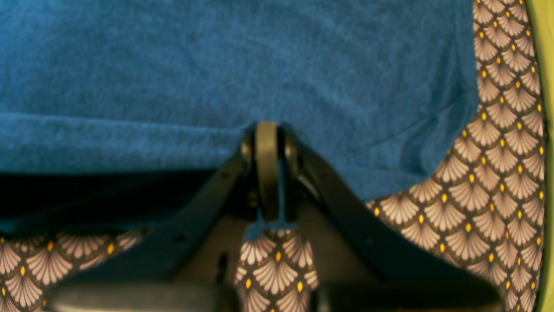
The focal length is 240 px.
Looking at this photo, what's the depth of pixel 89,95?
166 millimetres
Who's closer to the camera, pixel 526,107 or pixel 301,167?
pixel 301,167
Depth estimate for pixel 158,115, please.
169 millimetres
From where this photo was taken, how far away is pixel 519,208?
201 millimetres
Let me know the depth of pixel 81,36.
169 millimetres
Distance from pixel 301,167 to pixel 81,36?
193 millimetres
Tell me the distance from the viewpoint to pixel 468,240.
192 millimetres
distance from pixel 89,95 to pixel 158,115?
50 millimetres
